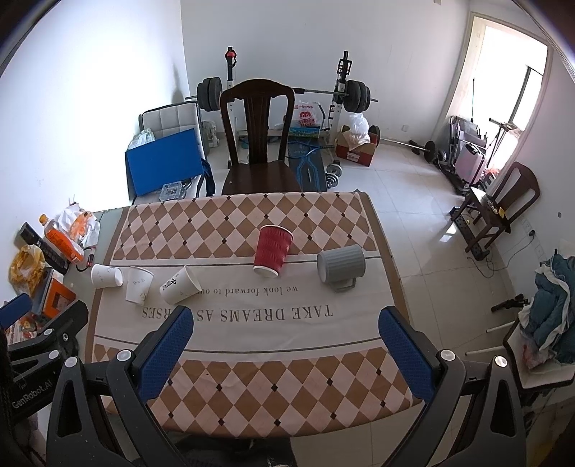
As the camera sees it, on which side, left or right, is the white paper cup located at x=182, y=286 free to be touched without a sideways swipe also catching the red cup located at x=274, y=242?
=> Left
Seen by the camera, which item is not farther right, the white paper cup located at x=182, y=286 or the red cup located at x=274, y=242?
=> The white paper cup
